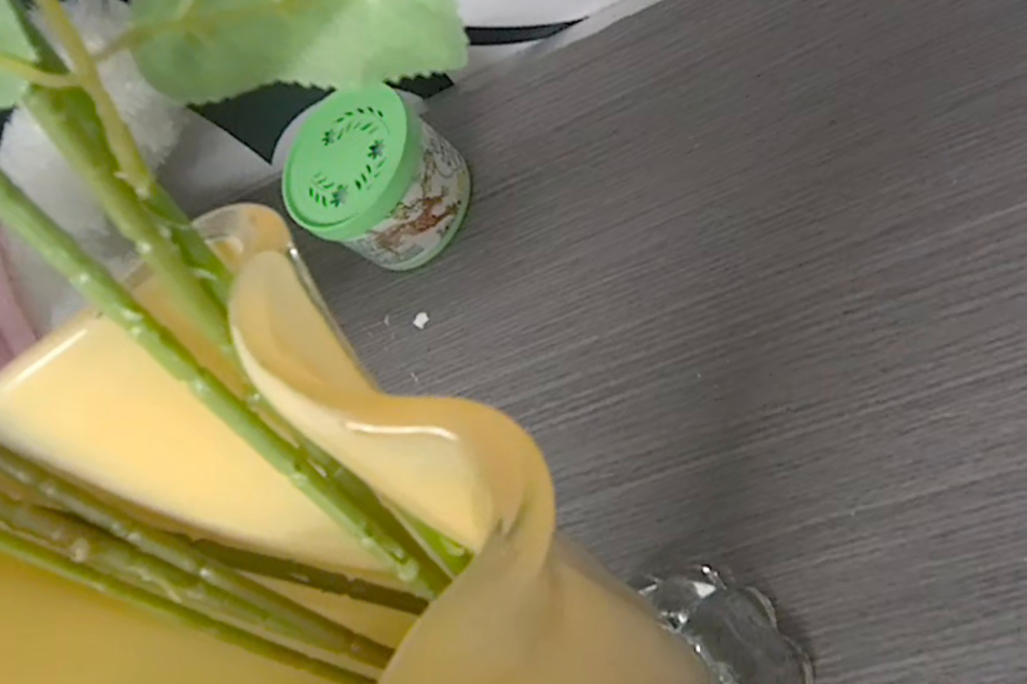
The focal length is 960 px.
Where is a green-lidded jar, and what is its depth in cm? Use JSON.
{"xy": [377, 178], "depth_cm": 40.8}
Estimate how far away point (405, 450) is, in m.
0.132
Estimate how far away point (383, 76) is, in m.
0.150
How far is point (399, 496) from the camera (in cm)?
14.2
